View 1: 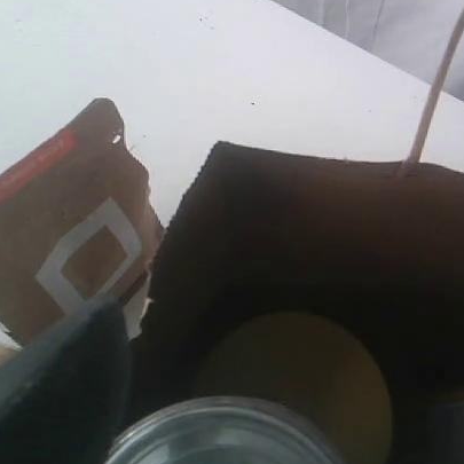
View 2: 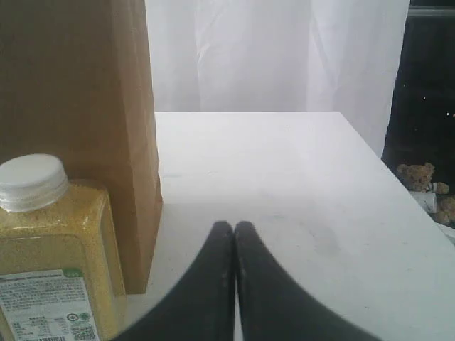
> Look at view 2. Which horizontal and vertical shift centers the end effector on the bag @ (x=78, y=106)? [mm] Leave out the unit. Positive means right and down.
[-102, -21]
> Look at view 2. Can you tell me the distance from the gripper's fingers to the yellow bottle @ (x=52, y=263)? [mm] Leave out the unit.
166
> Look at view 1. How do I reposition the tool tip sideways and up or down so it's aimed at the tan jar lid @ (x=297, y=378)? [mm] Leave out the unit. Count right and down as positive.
[-4, 101]
